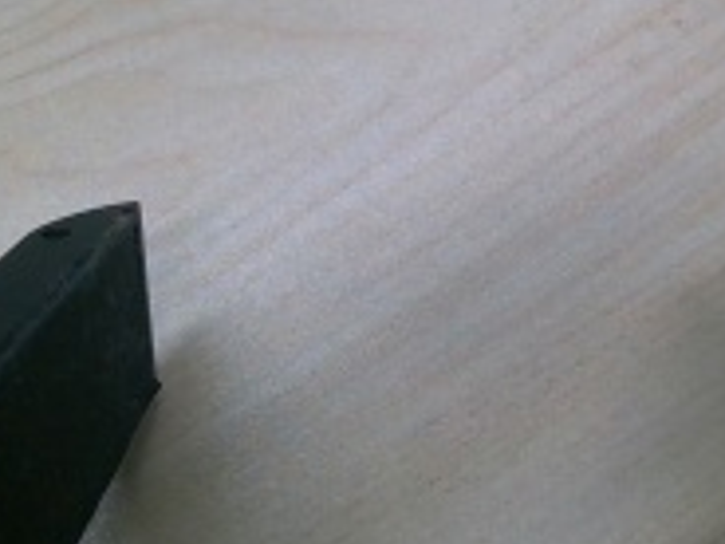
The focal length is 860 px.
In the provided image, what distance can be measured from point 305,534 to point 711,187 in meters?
0.07

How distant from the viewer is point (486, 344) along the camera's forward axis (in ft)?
0.35

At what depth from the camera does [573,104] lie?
0.400 feet

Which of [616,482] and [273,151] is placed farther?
[273,151]

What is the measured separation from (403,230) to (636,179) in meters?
0.03

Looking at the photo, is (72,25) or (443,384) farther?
(72,25)

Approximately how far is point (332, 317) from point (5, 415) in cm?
5.0

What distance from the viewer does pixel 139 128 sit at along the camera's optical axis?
0.12 m

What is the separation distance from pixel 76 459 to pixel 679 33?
0.10 metres

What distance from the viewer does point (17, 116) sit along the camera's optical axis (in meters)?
0.12

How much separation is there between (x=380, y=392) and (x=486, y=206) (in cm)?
2.9

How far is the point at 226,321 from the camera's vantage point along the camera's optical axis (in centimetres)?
11.0

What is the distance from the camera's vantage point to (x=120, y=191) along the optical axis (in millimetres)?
118

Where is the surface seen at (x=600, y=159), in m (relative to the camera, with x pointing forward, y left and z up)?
(0.118, -0.034, 0.016)

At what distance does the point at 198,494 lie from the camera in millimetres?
101

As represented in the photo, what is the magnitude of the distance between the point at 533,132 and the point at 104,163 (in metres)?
0.06

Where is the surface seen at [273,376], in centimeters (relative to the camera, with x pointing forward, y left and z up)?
(10.6, 1.1, -1.3)

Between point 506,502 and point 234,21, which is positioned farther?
point 234,21

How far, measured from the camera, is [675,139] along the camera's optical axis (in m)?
0.12

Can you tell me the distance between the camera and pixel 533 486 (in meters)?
0.10

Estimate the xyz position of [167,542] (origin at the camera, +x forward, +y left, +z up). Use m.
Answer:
(0.099, 0.022, -0.030)
